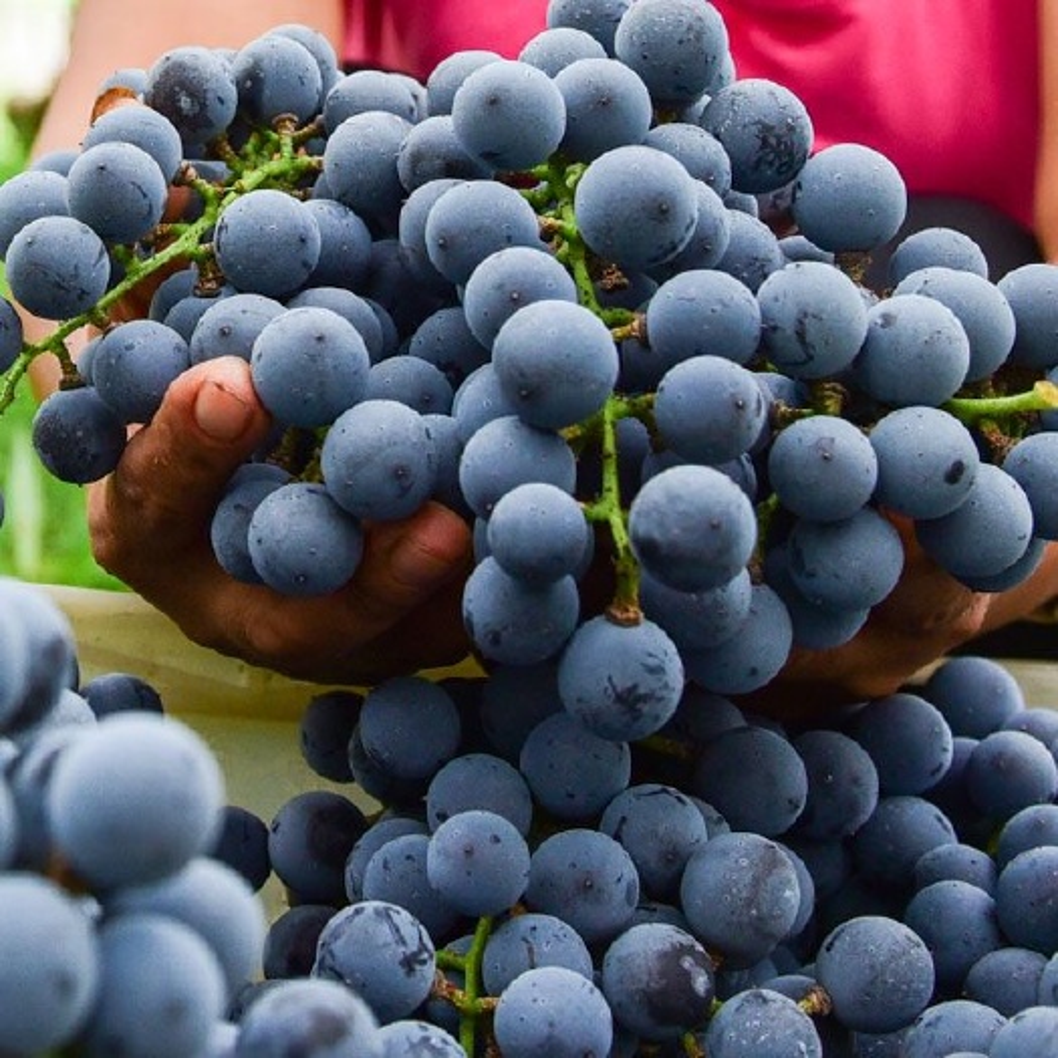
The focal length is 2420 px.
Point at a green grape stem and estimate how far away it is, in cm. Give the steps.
Pixel: (617, 512)
Endpoints: (609, 398), (623, 623)
Span in the image = sqrt((623 - 609)^2 + (623 - 398)^2) = 225 px
Actual span: about 3.3 cm
Distance = focal length * actual span / span in the image = 2420 * 3.3 / 225 = 35.5 cm
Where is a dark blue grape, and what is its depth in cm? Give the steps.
Pixel: (134, 801)
Endpoints: (67, 861), (200, 738)
Span in the image = sqrt((200 - 67)^2 + (861 - 738)^2) = 181 px
Actual span: about 1.9 cm
Distance = focal length * actual span / span in the image = 2420 * 1.9 / 181 = 25.4 cm
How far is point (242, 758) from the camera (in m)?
0.534
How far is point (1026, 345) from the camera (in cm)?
40.2
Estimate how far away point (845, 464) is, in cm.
36.7
